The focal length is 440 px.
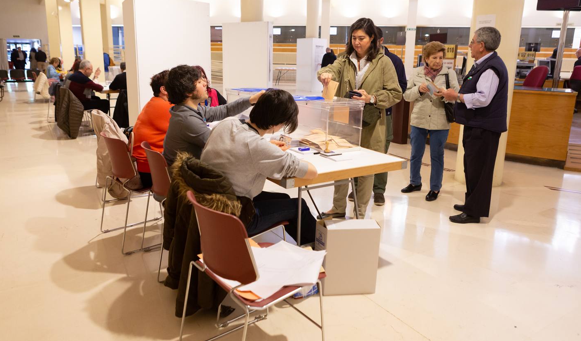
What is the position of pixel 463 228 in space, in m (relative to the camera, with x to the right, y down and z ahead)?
(1.44, 0.48, 3.65)

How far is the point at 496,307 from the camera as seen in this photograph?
8.25ft

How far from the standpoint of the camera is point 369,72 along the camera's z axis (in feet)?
11.0

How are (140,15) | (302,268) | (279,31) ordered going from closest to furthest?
(302,268), (140,15), (279,31)

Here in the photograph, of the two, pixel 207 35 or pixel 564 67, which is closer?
pixel 207 35

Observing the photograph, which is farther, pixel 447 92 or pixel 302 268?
pixel 447 92

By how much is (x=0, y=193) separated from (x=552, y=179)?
5.98 meters

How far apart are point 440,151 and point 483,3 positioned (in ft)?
5.34

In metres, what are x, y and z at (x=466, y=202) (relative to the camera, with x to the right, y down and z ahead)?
(1.50, 0.27, 3.75)

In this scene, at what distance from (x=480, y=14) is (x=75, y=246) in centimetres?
435

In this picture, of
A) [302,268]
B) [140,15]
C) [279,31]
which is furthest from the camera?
[279,31]

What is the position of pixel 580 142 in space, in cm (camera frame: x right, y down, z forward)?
(450, -44, 685)

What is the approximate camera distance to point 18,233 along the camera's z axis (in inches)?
133

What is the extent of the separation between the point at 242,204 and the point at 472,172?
7.46 ft

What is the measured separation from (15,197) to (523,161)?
237 inches

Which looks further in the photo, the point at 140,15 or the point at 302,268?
the point at 140,15

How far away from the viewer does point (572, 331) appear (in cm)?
231

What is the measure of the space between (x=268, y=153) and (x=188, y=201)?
440 mm

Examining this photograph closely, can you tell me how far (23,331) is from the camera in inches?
86.5

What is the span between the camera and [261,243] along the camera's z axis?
7.07 feet

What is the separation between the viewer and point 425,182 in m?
4.95

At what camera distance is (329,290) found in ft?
8.40

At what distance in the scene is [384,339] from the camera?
2196 millimetres
